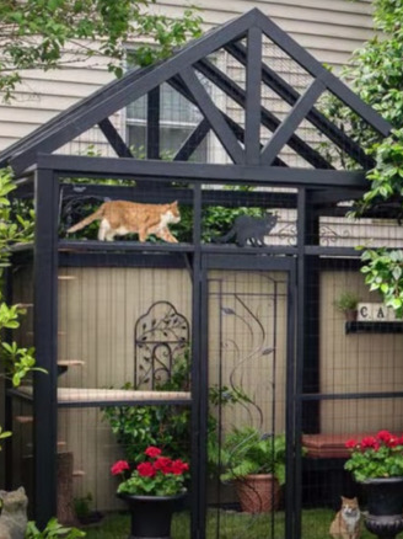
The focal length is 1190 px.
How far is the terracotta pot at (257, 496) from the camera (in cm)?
819.5
